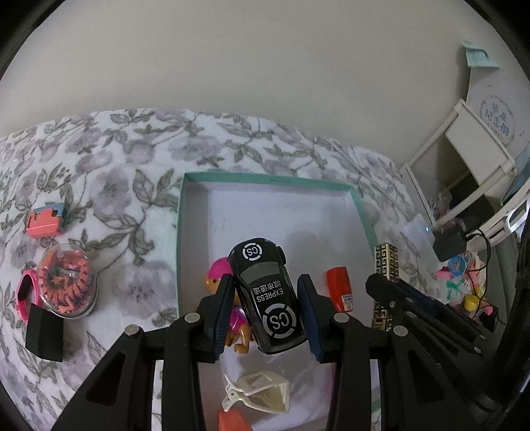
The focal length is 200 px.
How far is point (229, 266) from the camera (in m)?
0.16
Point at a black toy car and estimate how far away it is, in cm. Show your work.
Pixel: (267, 297)
Edges: (241, 302), (293, 287)
Span in pixels = sqrt((293 - 241)^2 + (302 - 287)^2) = 54 px
Actual span: about 3.0 cm
Depth = focal length * actual span / span in pixels = 200 * 3.0 / 54 = 11.1 cm
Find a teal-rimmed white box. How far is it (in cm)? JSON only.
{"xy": [265, 179], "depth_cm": 23.8}
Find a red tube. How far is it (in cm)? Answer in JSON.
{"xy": [340, 292], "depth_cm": 19.8}
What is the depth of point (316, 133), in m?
0.38
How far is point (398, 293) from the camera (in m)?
0.11
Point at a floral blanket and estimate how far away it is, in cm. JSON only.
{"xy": [116, 156], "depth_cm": 22.1}
